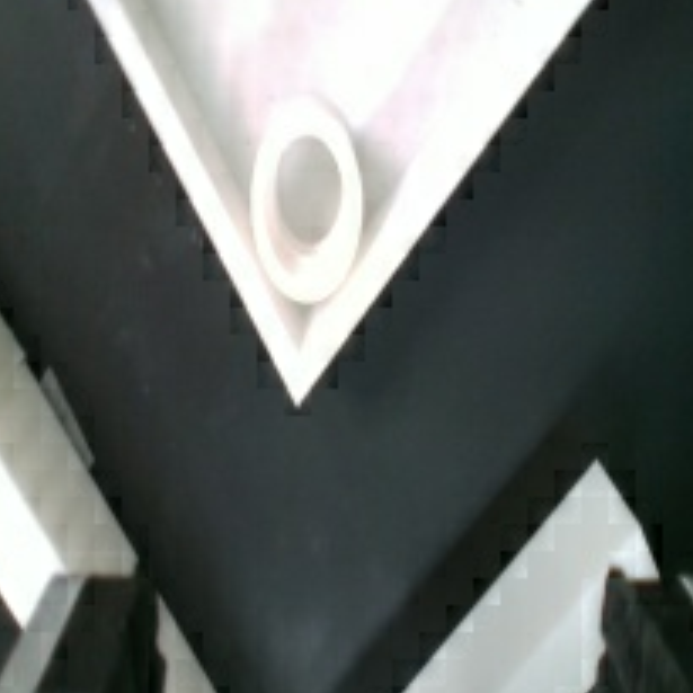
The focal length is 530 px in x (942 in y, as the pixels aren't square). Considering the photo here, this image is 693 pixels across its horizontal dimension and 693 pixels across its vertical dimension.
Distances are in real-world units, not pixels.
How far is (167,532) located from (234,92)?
9.8cm

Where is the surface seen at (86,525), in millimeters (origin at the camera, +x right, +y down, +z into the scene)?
(-88, 34, 182)

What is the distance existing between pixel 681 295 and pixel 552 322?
4.8cm

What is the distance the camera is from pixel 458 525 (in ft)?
0.695

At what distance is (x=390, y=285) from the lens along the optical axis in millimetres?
195

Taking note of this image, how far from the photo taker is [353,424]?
0.666 feet

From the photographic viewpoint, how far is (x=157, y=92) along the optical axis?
6.14 inches

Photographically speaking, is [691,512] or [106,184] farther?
[691,512]

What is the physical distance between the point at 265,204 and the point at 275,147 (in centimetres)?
1.1

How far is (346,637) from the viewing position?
0.218 metres

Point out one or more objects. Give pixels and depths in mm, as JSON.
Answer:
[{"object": "tray", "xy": [197, 59], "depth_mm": 181}, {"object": "round socket", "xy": [309, 201], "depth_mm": 188}]

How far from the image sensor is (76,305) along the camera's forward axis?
192 mm

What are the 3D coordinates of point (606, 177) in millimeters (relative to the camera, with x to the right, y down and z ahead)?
(93, -34, 192)

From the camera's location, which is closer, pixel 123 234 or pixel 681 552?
pixel 123 234

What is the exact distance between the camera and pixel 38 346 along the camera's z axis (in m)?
0.195

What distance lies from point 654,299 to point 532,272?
0.047 metres

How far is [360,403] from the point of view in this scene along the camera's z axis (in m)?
0.202
